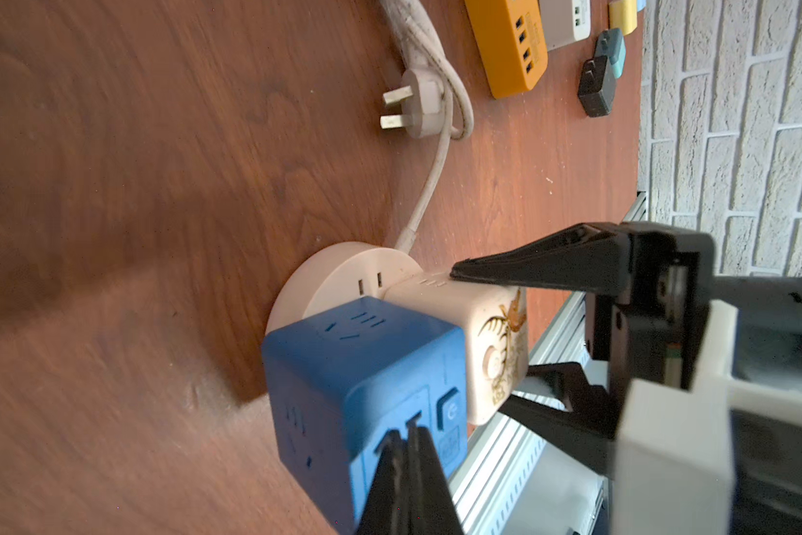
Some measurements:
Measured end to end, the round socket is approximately 7.1 cm.
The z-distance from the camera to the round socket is 15.7 cm.
